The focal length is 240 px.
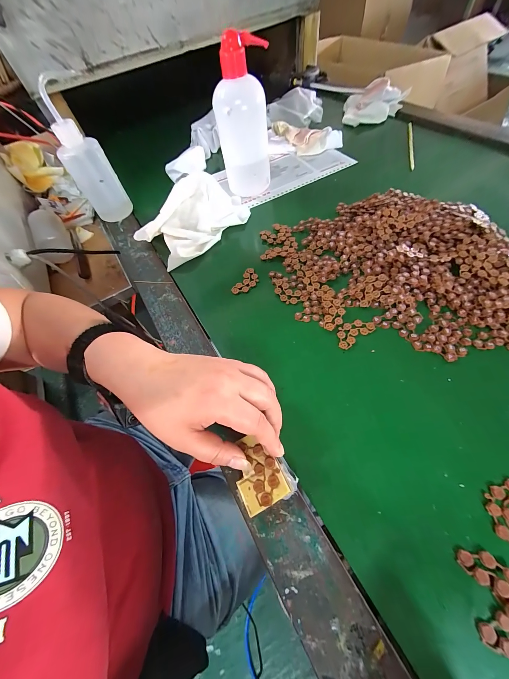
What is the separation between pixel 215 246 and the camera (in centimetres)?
38.4

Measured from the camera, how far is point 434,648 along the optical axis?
0.15 metres

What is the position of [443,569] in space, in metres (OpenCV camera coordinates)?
(0.135, 0.164, 0.172)

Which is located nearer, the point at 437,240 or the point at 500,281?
the point at 500,281

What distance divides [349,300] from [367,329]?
45 millimetres

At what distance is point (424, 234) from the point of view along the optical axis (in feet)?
1.04

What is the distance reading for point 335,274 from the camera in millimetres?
315

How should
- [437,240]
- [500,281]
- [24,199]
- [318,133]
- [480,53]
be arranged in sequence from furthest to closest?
[480,53] → [24,199] → [318,133] → [437,240] → [500,281]

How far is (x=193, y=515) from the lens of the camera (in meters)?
0.35

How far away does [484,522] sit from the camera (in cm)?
18.1

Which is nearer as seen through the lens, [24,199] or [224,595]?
[224,595]

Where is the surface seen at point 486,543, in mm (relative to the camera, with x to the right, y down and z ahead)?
(168, 148, 175)

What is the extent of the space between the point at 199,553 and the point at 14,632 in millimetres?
244

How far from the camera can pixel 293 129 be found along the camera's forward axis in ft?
1.70

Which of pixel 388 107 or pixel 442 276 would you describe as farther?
pixel 388 107

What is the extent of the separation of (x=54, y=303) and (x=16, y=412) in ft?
0.44

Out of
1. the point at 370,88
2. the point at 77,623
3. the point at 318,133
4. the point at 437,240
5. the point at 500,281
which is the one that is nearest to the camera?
the point at 77,623

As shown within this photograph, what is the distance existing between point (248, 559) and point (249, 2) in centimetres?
112.6

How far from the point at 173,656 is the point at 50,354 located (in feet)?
1.29

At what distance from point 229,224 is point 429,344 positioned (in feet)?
1.09

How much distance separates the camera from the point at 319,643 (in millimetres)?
156

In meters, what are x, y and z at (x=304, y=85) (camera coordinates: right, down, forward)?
(0.126, -0.640, 0.608)

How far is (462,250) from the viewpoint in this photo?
29.4 cm
